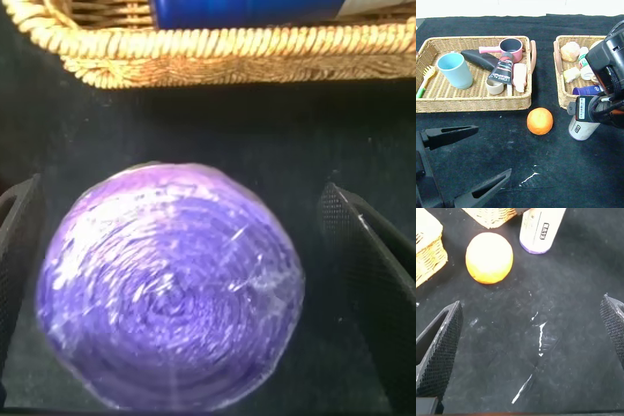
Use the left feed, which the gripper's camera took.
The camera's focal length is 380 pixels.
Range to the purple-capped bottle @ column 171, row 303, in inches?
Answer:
Somewhere near 3.3 inches.
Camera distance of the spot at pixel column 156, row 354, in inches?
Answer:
Depth: 3.3 inches.
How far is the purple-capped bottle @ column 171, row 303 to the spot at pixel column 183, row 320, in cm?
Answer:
My estimate is 0.5 centimeters.
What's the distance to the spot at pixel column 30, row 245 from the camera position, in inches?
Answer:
Around 4.0 inches.
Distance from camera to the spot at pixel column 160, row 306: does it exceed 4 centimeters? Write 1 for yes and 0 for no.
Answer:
1
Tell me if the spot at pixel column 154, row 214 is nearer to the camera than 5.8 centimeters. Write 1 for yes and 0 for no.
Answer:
0
